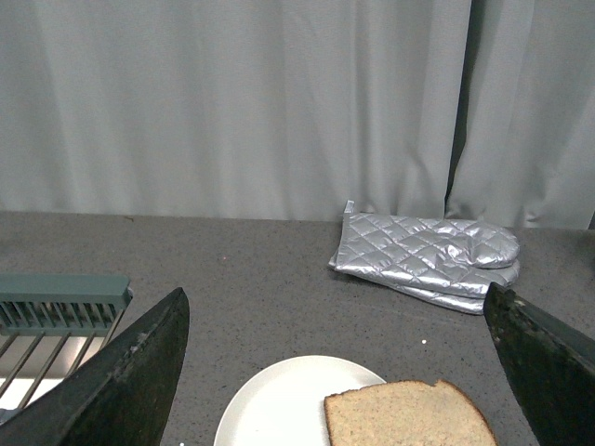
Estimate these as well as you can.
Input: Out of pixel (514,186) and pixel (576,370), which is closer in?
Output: Pixel (576,370).
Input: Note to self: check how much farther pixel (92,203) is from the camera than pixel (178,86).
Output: 4.3 inches.
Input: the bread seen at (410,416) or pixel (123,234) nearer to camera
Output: The bread seen at (410,416).
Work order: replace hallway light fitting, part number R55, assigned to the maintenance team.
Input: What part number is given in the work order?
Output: R55
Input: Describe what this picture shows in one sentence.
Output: A slice of brown bread lies over a white plate on a dark gray surface, with a green-edged rack at the left, a folded silver quilted item behind, a pale gray curtain in the background and dark gripper fingers at both sides.
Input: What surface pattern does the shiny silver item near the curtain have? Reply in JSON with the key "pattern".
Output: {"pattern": "quilted"}
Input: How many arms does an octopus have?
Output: An octopus has eight arms.
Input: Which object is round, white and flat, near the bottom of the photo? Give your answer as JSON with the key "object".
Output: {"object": "plate"}
